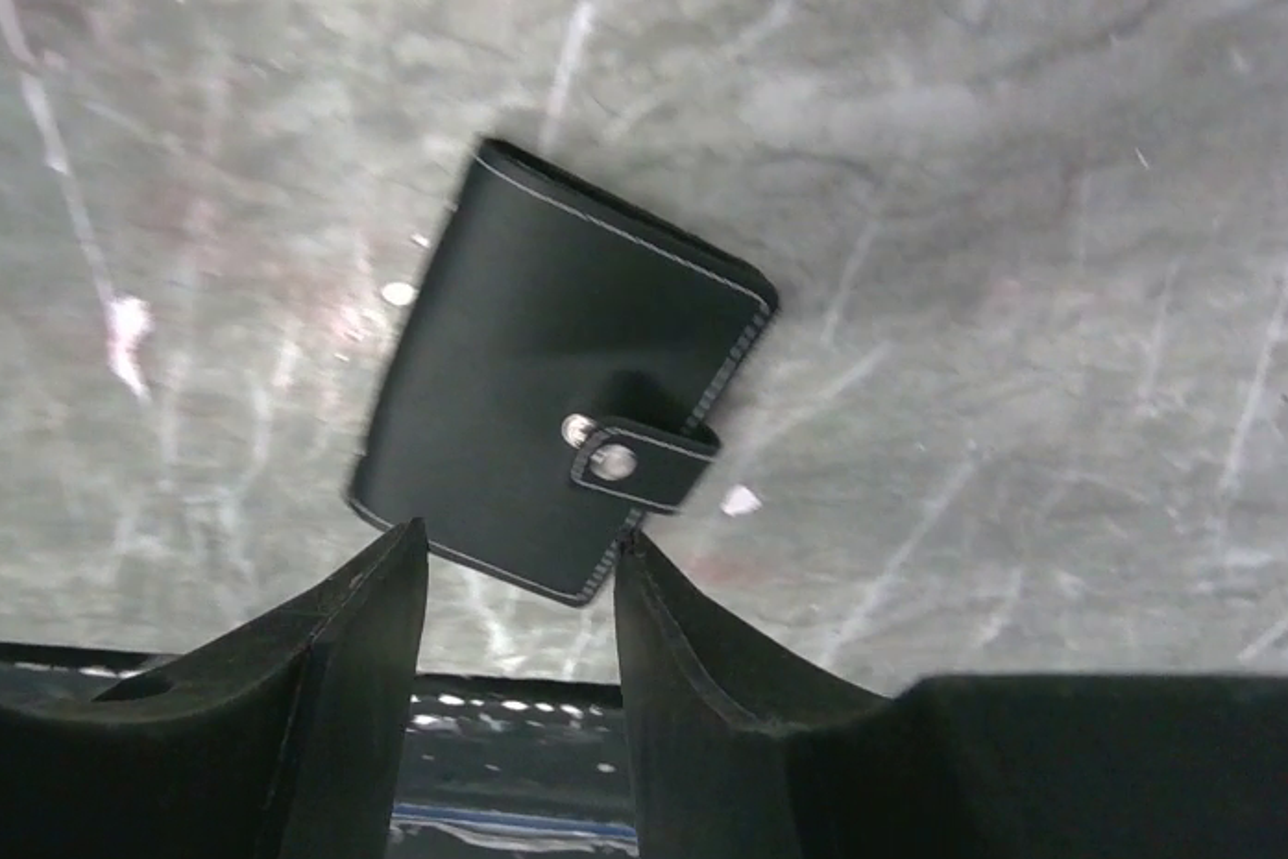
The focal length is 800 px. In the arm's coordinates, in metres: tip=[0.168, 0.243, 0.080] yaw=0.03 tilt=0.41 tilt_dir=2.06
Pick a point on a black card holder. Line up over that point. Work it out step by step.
Black card holder: at (588, 318)
Where the gripper would land: (566, 412)
Error right in the picture ≈ 0.005 m
Error up in the picture ≈ 0.024 m
Picture right, in the arm's axes = (cos(yaw), sin(yaw)) = (cos(0.03), sin(0.03)) = (1.000, 0.030)
Picture up, in the arm's axes = (-sin(yaw), cos(yaw)) = (-0.030, 1.000)
Move = error right × picture right + error up × picture up = 0.005 × (1.000, 0.030) + 0.024 × (-0.030, 1.000) = (0.004, 0.024) m
Target = tip + move = (0.168, 0.243) + (0.004, 0.024) = (0.172, 0.267) m
Distance to move = √(0.004² + 0.024²) = 0.024 m
Already lined up (within 0.02 m)? 0.024 ≥ 0.02, so no
